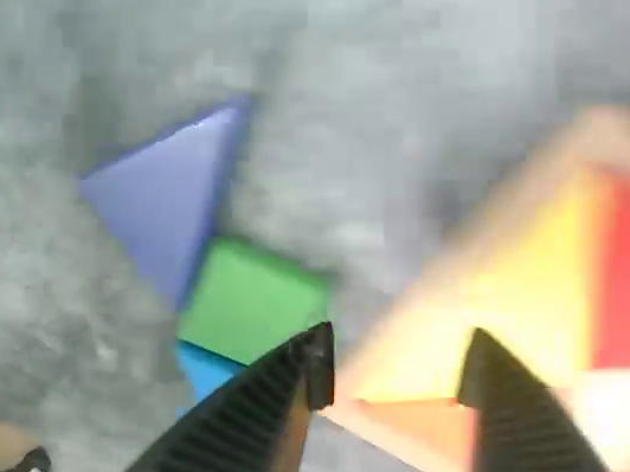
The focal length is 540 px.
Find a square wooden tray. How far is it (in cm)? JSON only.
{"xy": [602, 137], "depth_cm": 14.9}
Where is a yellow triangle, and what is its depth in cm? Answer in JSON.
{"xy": [507, 309], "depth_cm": 17.1}
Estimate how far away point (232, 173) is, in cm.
16.6
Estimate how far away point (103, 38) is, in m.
0.154
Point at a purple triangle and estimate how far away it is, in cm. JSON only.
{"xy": [177, 189], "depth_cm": 16.3}
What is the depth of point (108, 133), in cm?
16.4
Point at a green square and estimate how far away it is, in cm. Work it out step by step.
Position in the image: (252, 309)
Endpoints: (236, 363), (279, 257)
Size in the image = sqrt((279 - 236)^2 + (363 - 257)^2) = 114 px
Physical size ≈ 3.9 cm
Distance from the camera = focal length * physical size / size in the image = 540 * 3.9 / 114 = 18.5 cm
